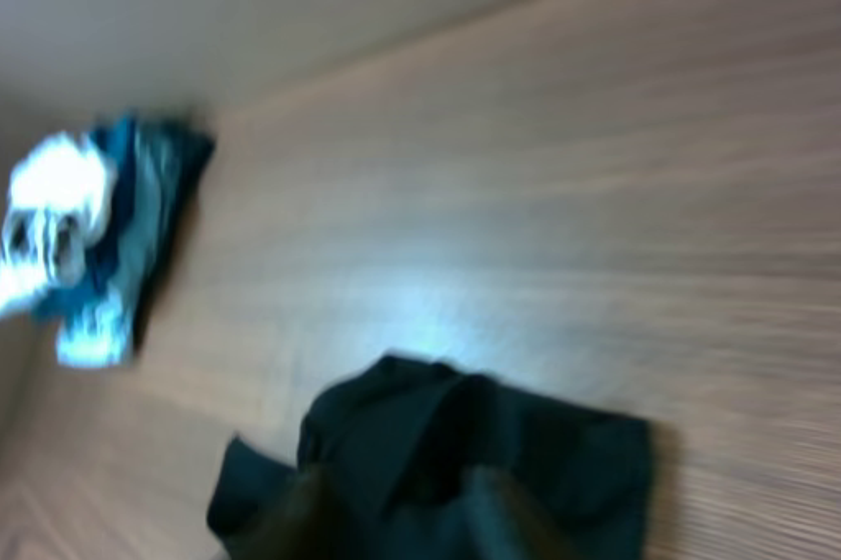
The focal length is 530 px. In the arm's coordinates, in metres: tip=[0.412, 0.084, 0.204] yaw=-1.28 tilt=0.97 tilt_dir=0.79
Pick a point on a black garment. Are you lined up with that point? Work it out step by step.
Black garment: pixel (418, 421)
Going straight down, the gripper lands at: (662, 503)
Offset right in the picture ~ -0.128 m
Offset up in the picture ~ 0.047 m
Picture right, in the arm's axes = (cos(yaw), sin(yaw)) = (cos(-1.28), sin(-1.28)) = (0.287, -0.958)
Picture up, in the arm's axes = (-sin(yaw), cos(yaw)) = (0.958, 0.287)
Move = offset right * picture right + offset up * picture up = -0.128 * (0.287, -0.958) + 0.047 * (0.958, 0.287) = (0.008, 0.136) m
Target = tip + move = (0.412, 0.084) + (0.008, 0.136) = (0.420, 0.220) m
Distance to move = sqrt(0.008**2 + 0.136**2) = 0.136 m
Lined up (within 0.02 m)? 0.136 >= 0.02, so no
